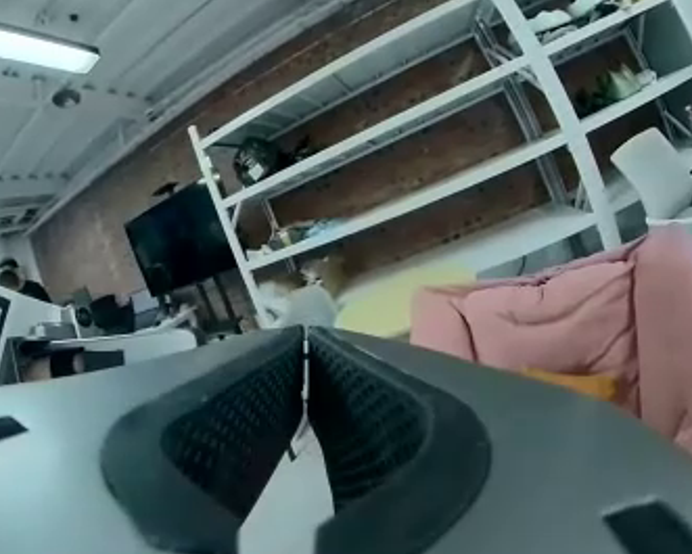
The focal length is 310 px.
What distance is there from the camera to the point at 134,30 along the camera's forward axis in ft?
4.838

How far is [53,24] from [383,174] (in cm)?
243.8

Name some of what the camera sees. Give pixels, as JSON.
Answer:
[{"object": "chair", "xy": [603, 318]}, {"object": "pillow", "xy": [578, 385]}]

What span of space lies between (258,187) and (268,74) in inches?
44.95

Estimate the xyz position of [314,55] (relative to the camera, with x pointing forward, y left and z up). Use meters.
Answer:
(1.957, 0.211, 1.630)

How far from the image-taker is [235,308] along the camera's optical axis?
109.97 inches

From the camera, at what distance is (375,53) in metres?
1.391

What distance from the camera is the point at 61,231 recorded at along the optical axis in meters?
3.436

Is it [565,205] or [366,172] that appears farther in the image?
[366,172]

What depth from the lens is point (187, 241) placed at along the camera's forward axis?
2.248m

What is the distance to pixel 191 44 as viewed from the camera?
1938 mm

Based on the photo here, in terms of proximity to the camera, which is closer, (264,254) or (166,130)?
(264,254)

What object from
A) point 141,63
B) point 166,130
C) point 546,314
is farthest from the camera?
point 166,130

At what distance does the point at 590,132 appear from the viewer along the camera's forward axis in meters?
1.702

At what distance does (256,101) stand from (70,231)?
3.337 metres

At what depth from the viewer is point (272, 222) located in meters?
2.405

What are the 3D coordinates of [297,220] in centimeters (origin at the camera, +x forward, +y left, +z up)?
(239.7, 36.8, 42.5)

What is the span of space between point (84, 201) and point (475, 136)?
4.311 metres
